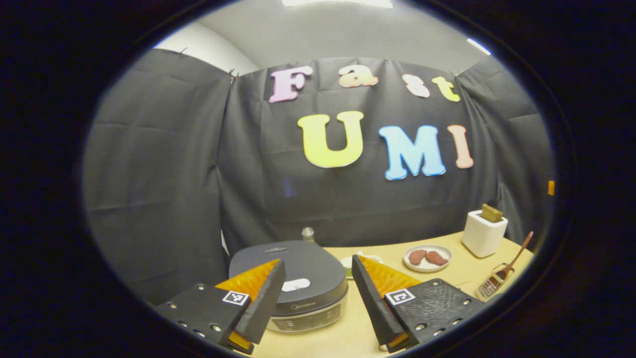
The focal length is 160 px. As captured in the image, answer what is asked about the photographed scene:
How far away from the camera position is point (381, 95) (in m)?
0.83

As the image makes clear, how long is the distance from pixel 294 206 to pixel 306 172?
0.761ft

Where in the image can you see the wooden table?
(447, 279)

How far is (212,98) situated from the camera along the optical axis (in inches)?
33.51

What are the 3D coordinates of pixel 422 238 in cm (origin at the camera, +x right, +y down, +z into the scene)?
(66.5, 42.1, 79.0)

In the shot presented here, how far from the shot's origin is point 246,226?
0.92 metres

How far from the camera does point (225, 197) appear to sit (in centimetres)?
91.8

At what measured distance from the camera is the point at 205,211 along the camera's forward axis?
2.556ft

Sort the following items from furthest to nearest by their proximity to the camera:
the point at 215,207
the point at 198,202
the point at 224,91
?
the point at 224,91, the point at 215,207, the point at 198,202

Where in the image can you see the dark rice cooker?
(293, 283)

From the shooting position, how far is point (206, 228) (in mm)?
758

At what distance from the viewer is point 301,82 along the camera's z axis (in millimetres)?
938

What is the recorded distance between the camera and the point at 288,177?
2.914ft

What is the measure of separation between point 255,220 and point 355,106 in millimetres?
1029

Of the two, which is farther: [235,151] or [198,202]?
[235,151]

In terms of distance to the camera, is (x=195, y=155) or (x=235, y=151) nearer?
(x=195, y=155)

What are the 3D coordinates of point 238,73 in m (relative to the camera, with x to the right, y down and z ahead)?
(-0.778, -1.186, 1.066)

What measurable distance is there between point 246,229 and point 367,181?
2.725 feet

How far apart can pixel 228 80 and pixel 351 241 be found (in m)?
1.77
